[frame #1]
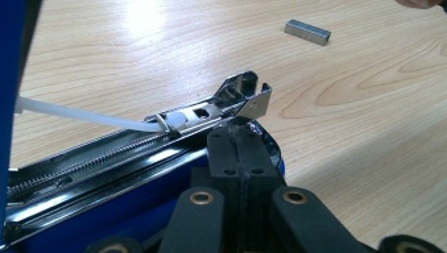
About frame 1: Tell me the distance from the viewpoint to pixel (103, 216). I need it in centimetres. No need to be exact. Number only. 8
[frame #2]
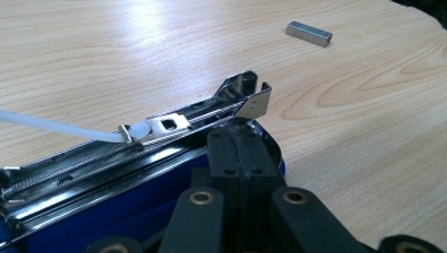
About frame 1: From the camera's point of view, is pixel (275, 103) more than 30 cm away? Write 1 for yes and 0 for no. 0
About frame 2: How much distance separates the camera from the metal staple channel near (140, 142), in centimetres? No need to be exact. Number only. 10
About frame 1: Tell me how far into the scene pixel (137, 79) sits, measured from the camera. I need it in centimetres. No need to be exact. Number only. 18
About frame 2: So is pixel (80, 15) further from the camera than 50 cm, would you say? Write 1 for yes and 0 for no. 0
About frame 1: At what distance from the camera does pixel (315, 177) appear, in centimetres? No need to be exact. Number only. 14
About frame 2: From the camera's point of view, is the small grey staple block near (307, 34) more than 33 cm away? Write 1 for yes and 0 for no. 0
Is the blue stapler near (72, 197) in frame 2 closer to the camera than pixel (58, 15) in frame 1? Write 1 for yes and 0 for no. 1
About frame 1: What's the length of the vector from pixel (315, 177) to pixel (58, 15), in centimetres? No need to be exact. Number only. 24
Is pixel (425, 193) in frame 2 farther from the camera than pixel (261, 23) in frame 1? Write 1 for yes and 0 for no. 0
